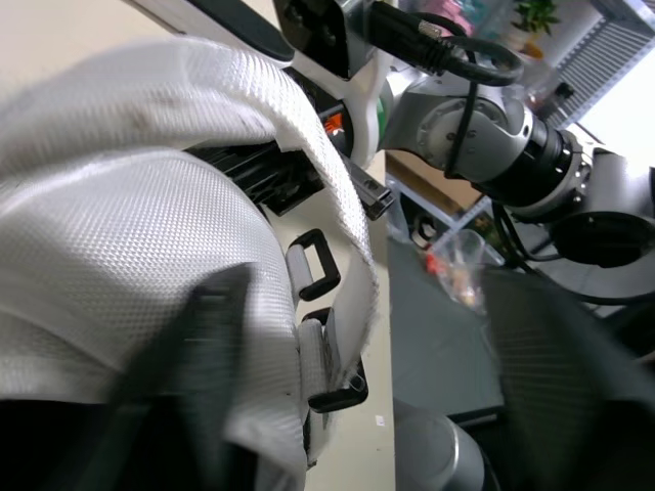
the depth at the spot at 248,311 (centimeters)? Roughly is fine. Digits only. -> 9
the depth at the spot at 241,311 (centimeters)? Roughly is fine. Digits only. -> 9
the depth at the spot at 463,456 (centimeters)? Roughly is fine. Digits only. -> 33
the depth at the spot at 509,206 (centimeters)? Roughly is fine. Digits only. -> 27
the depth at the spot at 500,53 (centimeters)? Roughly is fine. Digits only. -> 16
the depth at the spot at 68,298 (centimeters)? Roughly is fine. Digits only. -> 8
